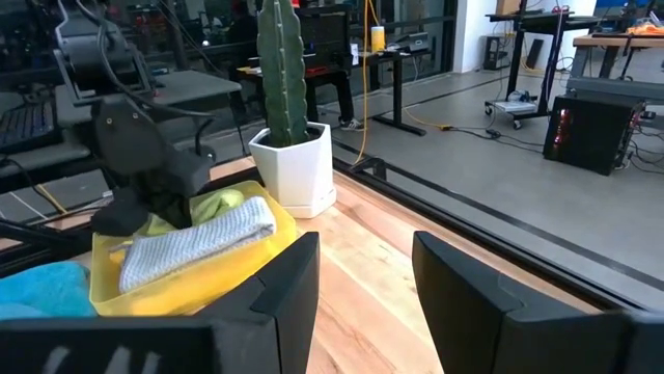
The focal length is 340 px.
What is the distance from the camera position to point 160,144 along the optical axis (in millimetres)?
365

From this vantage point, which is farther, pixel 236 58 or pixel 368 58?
pixel 236 58

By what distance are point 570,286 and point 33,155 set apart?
45.61 inches

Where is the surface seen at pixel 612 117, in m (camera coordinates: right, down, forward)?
(1.795, -0.452, 2.179)

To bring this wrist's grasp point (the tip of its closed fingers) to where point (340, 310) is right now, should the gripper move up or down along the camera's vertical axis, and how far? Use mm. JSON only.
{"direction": "down", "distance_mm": 134}

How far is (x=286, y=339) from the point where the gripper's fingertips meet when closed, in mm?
51

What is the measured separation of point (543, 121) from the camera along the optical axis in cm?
332.0

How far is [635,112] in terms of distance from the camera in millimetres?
2120

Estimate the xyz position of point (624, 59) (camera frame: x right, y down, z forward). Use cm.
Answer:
(222.8, -99.2, 259.9)

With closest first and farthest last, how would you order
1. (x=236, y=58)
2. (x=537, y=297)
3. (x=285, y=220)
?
(x=537, y=297), (x=285, y=220), (x=236, y=58)

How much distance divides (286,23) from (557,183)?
93.86 inches

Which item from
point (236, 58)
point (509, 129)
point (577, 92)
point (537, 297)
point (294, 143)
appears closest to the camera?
point (537, 297)

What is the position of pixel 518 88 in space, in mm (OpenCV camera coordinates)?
(2078, -1133, 3857)

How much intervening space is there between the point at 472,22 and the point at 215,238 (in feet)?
18.35

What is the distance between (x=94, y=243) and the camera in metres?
0.46

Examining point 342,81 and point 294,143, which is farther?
point 342,81

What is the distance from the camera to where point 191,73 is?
1262mm

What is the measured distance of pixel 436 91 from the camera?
15.052 ft

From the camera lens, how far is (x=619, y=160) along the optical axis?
2.31 m

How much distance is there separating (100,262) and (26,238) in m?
0.19

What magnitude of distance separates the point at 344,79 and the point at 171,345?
2997 mm

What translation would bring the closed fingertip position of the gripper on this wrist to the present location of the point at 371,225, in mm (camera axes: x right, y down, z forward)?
(48, 47, 464)

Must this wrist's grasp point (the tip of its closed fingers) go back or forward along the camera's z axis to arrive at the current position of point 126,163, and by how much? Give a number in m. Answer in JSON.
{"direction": "forward", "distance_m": 0.243}

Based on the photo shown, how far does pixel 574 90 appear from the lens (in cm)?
248.0

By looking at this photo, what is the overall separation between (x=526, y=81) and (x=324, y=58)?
2.89 meters

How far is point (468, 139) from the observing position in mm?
3044

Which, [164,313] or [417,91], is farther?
[417,91]
